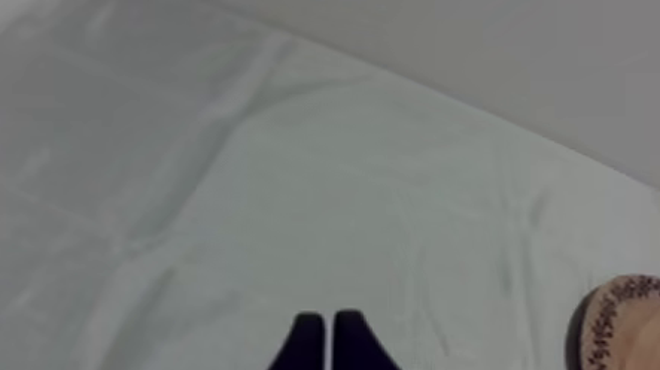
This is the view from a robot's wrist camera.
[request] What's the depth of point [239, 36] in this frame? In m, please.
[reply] 0.565 m
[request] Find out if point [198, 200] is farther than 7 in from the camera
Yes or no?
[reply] yes
